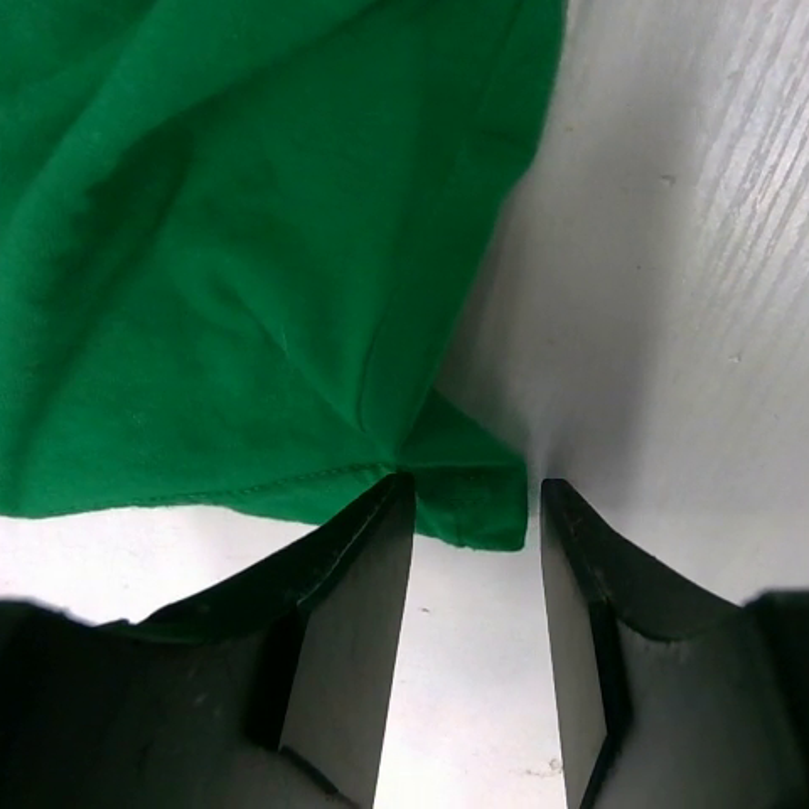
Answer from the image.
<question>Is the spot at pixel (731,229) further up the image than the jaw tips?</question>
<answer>Yes.</answer>
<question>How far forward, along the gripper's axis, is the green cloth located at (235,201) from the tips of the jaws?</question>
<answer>Estimated 29 millimetres.</answer>
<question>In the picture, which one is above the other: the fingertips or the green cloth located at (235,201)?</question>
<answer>In the picture, the green cloth located at (235,201) is above the fingertips.</answer>
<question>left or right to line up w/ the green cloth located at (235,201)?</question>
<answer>I'm going with left.</answer>
